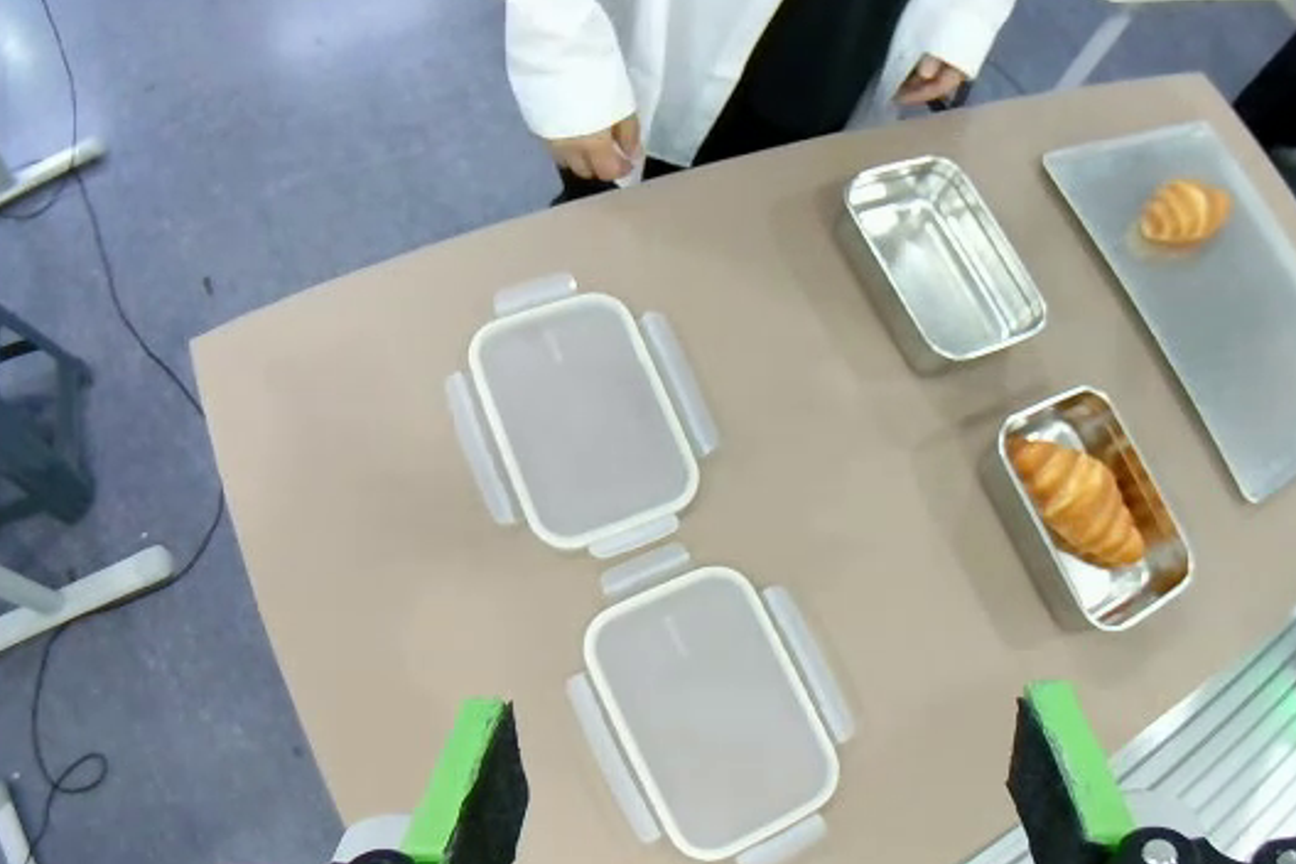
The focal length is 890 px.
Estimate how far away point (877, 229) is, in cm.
76.2
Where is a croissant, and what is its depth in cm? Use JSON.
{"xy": [1076, 492], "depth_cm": 68.0}
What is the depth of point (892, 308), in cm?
71.2
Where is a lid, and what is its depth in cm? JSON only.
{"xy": [727, 747], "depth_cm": 59.0}
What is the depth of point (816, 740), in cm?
60.6
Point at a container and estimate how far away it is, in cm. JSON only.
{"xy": [946, 281], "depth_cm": 76.7}
